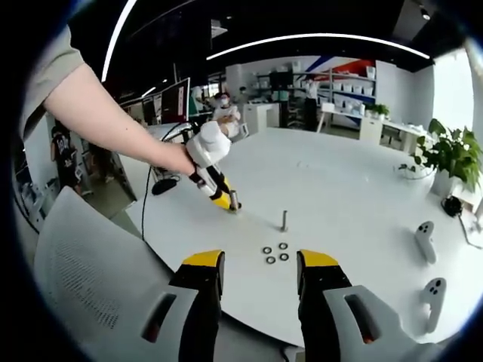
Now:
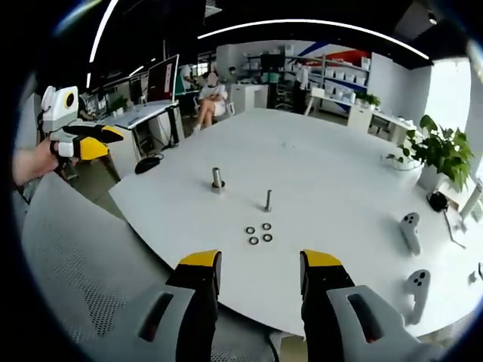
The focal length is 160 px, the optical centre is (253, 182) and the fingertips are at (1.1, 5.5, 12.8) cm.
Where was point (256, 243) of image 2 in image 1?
[273, 262]
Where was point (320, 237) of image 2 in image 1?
[335, 254]
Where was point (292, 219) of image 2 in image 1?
[308, 238]
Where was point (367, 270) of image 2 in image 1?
[381, 283]
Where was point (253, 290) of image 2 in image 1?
[268, 307]
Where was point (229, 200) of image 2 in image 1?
[245, 221]
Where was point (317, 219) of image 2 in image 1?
[332, 236]
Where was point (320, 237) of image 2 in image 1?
[336, 252]
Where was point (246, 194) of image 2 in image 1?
[262, 215]
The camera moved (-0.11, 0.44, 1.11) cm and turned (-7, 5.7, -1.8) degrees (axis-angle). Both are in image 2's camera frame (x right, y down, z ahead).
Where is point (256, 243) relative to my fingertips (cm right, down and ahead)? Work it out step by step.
Match in image 1: (273, 262)
Lens distortion: small
Without the rotation = (273, 262) rotated by (7, -5.7, 1.8) degrees = (254, 239)
Shift in y = 239 − 243 = -4 px, too small to triangulate
Estimated depth ≈ 28.5 cm
Right of the camera ≈ 0.5 cm
Down from the camera ≈ 11.6 cm
From the fingertips = (right, down, depth) − fingertips = (0.5, 11.6, 28.5) − (1.1, 5.5, 12.8) = (-0.6, 6.1, 15.7) cm
Would closing now pinch that exact spot? no
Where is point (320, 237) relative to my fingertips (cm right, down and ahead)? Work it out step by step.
Match in image 1: (335, 254)
Lens distortion: too large to triangulate
Estimated depth ≈ 29.3 cm
Right of the camera ≈ 13.6 cm
Down from the camera ≈ 11.4 cm
From the fingertips = (right, down, depth) − fingertips = (13.6, 11.4, 29.3) − (1.1, 5.5, 12.8) = (12.5, 5.9, 16.5) cm
Would closing now pinch that exact spot? no
